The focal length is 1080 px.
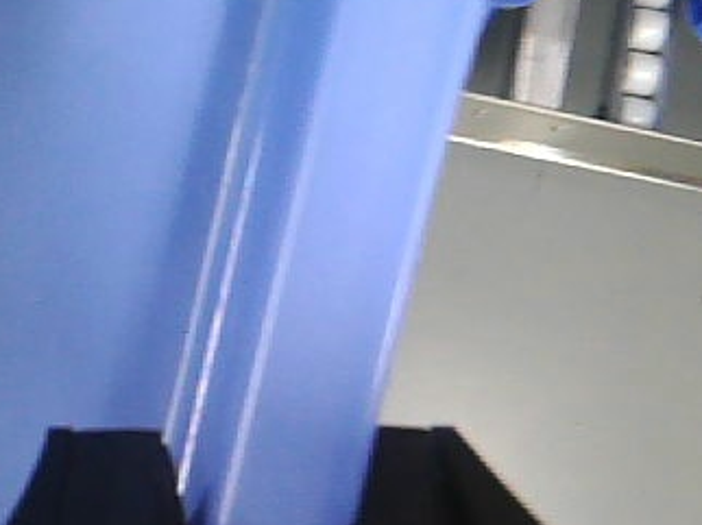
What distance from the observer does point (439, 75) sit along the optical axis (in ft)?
0.381

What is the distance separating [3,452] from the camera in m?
0.164

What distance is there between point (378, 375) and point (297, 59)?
3.9 centimetres

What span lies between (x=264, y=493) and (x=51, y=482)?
0.021m

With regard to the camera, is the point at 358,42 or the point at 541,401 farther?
the point at 541,401

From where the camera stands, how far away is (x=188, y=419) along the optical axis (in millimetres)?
155

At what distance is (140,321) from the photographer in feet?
0.544

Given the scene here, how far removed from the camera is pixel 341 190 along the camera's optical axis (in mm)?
114

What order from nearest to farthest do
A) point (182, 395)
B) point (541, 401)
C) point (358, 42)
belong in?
1. point (358, 42)
2. point (182, 395)
3. point (541, 401)

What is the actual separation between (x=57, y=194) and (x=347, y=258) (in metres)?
0.072

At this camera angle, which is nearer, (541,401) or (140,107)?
(140,107)

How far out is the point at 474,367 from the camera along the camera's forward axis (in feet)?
3.360

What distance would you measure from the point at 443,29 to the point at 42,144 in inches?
3.13

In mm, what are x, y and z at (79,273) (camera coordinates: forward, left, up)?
(167, 43, -2)

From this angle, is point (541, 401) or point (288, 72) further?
point (541, 401)

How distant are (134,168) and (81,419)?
0.040 metres

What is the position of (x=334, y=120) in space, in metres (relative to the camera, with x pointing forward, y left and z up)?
(0.114, 0.002, 0.015)

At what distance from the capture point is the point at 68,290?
16.6 cm

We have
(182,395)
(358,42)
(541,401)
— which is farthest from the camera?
(541,401)

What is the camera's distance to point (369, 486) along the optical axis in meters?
0.103

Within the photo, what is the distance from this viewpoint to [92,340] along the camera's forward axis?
166 mm

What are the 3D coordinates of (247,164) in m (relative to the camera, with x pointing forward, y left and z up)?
(0.158, 0.015, 0.015)

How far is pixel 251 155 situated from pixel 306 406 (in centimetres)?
5.5
